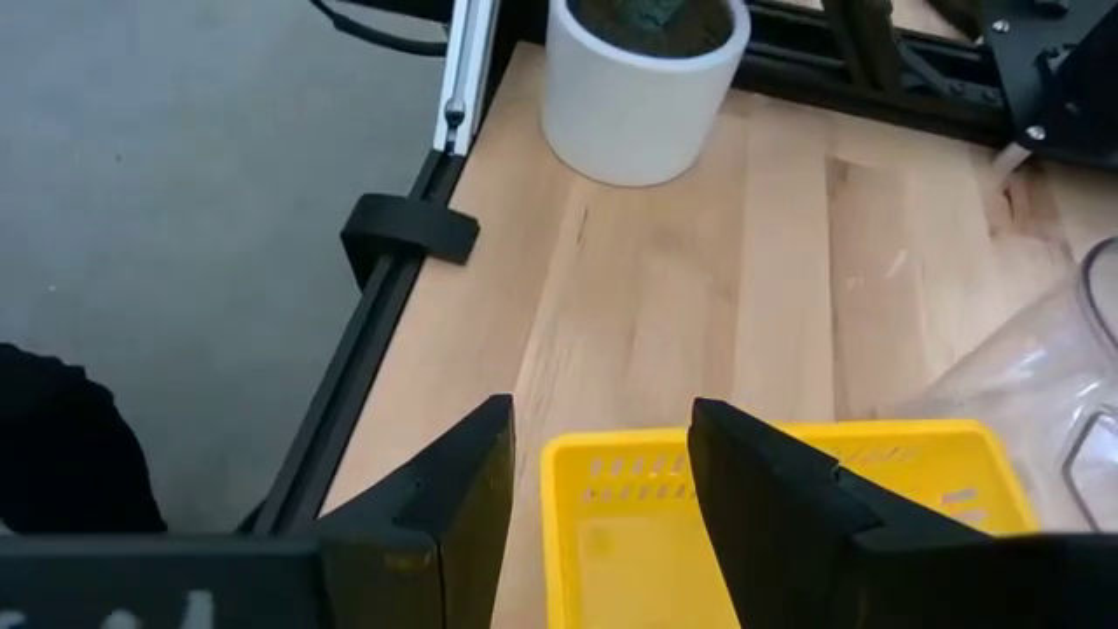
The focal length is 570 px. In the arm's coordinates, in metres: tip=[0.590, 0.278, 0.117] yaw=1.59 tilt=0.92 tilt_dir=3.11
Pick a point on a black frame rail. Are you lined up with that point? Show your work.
Black frame rail: pixel (360, 359)
Spot straight below the gripper: (569, 516)
Gap right in the image ~ -0.085 m
Gap up in the image ~ 0.070 m
Image right, in the arm's axes = (cos(yaw), sin(yaw)) = (cos(1.59), sin(1.59)) = (-0.019, 1.000)
Image up, in the arm's axes = (-sin(yaw), cos(yaw)) = (-1.000, -0.019)
Move = gap right * image right + gap up * image up = -0.085 * (-0.019, 1.000) + 0.070 * (-1.000, -0.019) = (-0.068, -0.086) m
Goal = tip + move = (0.590, 0.278) + (-0.068, -0.086) = (0.522, 0.192) m
Length of the move = sqrt((-0.068)**2 + (-0.086)**2) = 0.110 m
Lined up (within 0.02 m)? 0.110 >= 0.02, so no
